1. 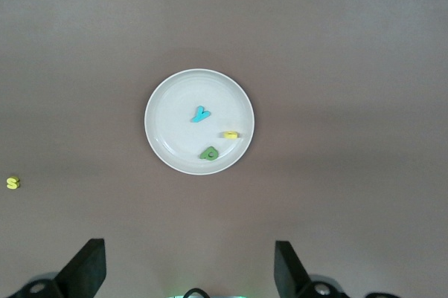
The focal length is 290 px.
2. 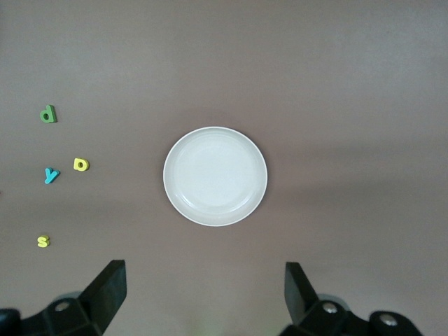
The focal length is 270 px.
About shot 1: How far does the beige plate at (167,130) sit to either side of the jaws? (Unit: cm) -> left by 6.9
